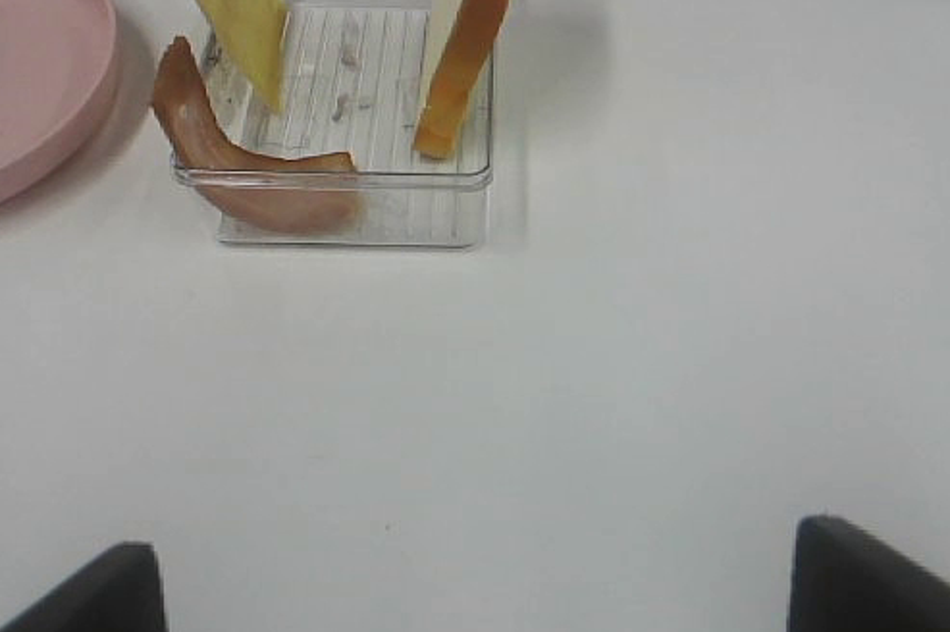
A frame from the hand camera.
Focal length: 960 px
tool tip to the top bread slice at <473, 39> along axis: 12.7 in
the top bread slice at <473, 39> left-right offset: right 0.4 in
